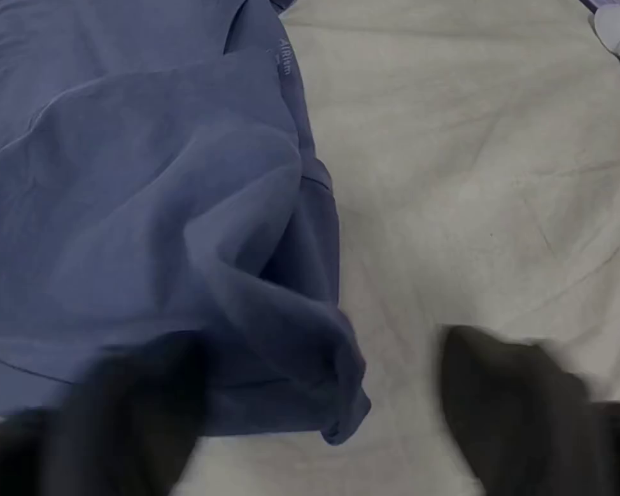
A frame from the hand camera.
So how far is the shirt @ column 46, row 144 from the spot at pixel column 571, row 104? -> 0.361m
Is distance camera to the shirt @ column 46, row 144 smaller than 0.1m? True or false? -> false
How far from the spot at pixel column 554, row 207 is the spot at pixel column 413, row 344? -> 0.109m
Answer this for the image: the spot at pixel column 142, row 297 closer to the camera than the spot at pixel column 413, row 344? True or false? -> false
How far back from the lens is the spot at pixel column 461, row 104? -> 0.195m
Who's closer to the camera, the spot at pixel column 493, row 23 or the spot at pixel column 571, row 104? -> the spot at pixel column 571, row 104
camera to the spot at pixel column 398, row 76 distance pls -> 0.204m
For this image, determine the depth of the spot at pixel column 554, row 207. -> 0.167m
